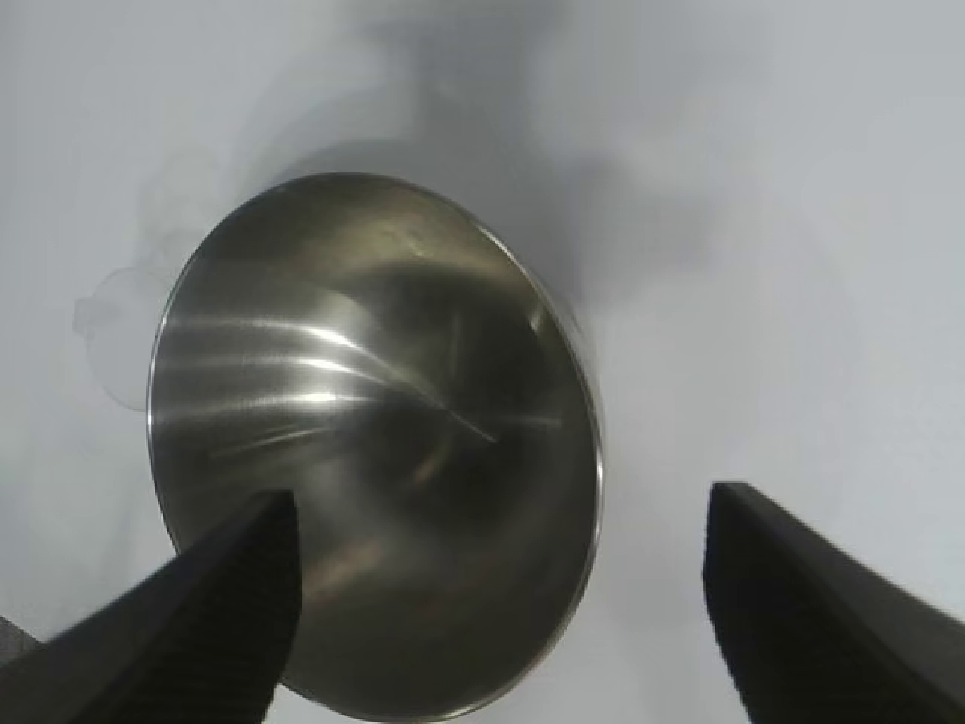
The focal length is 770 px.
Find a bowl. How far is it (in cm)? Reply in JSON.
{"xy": [377, 438], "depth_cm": 37.4}
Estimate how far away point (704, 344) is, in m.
0.33
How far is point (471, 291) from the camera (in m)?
0.36
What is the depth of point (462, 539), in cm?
35.1
